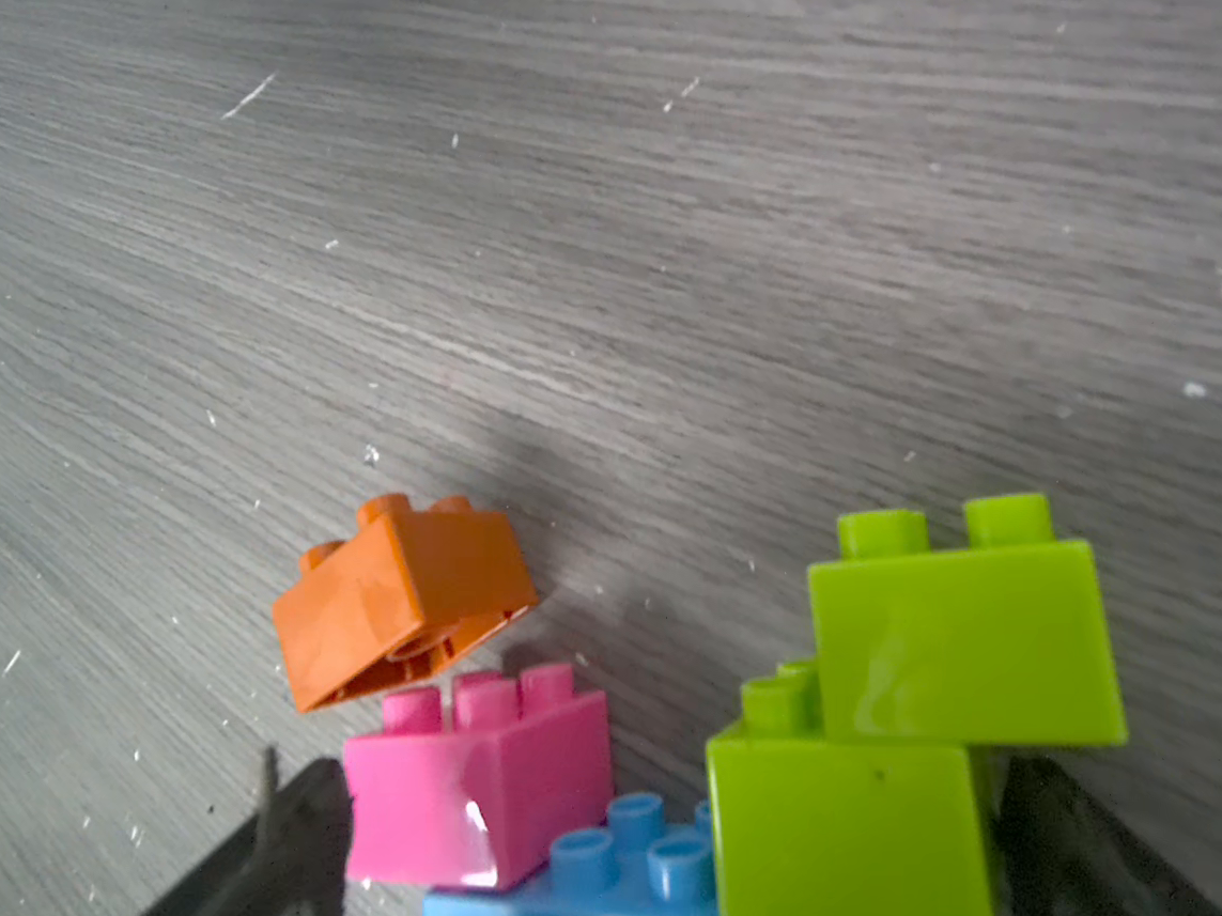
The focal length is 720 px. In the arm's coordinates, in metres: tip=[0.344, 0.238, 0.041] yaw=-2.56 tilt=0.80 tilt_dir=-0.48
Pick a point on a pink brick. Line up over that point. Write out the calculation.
Pink brick: at (472, 785)
Spot straight below the gripper: (710, 791)
Gap right in the picture ≈ -0.037 m
Gap up in the picture ≈ -0.003 m
Picture right, in the arm's axes = (cos(yaw), sin(yaw)) = (cos(-2.56), sin(-2.56)) = (-0.836, -0.549)
Picture up, in the arm's axes = (-sin(yaw), cos(yaw)) = (0.549, -0.836)
Move = gap right × picture right + gap up × picture up = -0.037 × (-0.836, -0.549) + (-0.003) × (0.549, -0.836) = (0.029, 0.023) m
Goal = tip + move = (0.344, 0.238) + (0.029, 0.023) = (0.373, 0.261) m
Distance to move = √(0.029² + 0.023²) = 0.037 m
Already lined up (within 0.02 m)? 0.037 ≥ 0.02, so no
